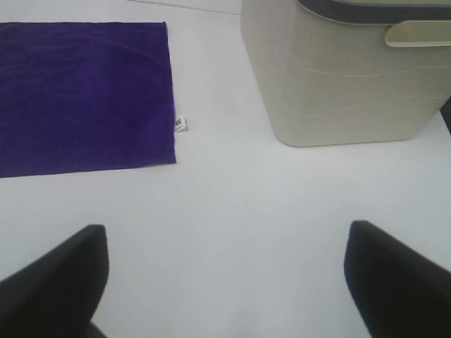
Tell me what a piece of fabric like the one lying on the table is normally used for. A cloth like this is normally used for wiping, drying or covering things.
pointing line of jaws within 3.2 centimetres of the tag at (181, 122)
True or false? False.
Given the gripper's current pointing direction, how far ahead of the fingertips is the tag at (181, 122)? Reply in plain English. Something like 36.2 centimetres.
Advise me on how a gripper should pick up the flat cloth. Pinch it gently at an edge or corner and lift slowly so it doesn't slip or bunch up.
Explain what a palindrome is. A palindrome is a word or phrase that reads the same forwards and backwards, such as "level".
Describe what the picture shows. A dark purple-blue cloth with a small white tag lies flat on a white surface near a beige container with a dark rim, with two dark gripper fingers in the foreground.
